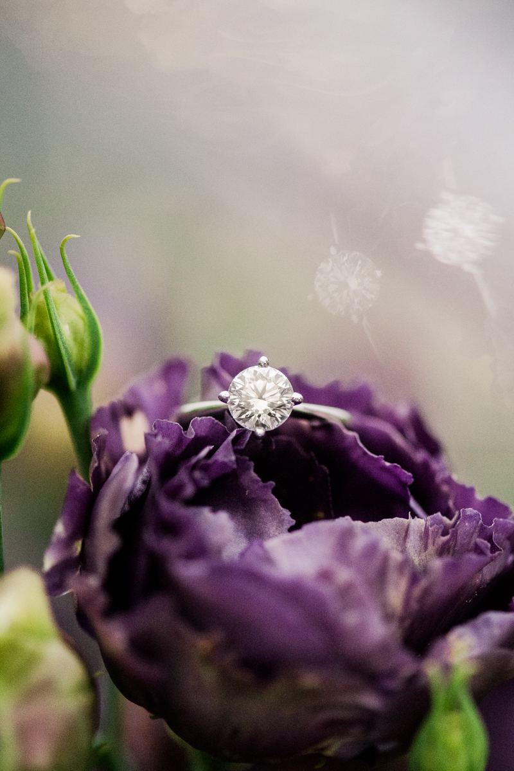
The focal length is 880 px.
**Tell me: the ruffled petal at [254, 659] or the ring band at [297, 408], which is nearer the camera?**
In the comparison between the ruffled petal at [254, 659] and the ring band at [297, 408], the closer to the camera is the ruffled petal.

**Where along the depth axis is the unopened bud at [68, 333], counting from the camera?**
The picture puts the unopened bud at [68, 333] at a depth of 3.8 in.

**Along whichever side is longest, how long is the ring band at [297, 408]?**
The estimate for the length of the ring band at [297, 408] is 0.8 in.

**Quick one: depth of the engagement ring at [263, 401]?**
Relative to the camera, the engagement ring at [263, 401] sits at a depth of 3.8 in.

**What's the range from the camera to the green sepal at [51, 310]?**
From the lens, the green sepal at [51, 310] is about 3.5 in away.

